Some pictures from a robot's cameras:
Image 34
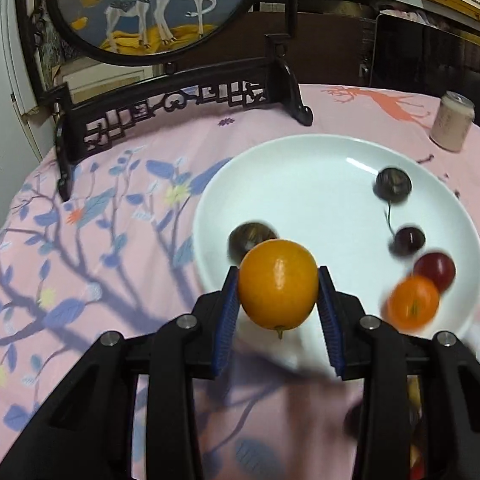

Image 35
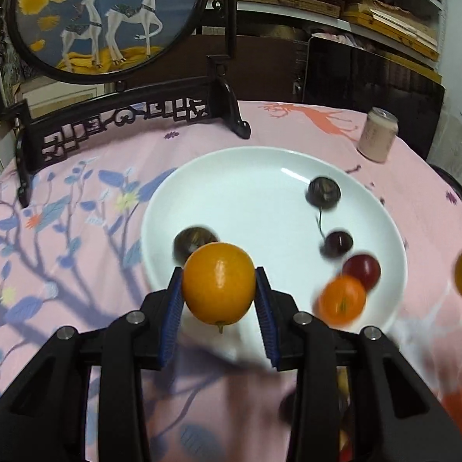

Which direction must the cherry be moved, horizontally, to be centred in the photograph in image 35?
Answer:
Left
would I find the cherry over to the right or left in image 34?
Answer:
Right
